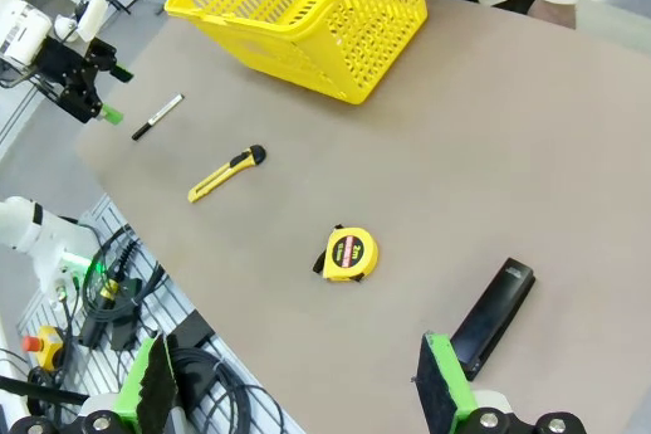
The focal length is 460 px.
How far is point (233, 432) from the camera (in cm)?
64.0
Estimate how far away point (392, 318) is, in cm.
46.3
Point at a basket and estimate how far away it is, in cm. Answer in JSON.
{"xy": [312, 16], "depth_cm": 45.3}
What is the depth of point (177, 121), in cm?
83.8
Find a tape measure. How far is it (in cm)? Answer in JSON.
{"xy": [348, 258], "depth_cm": 49.7}
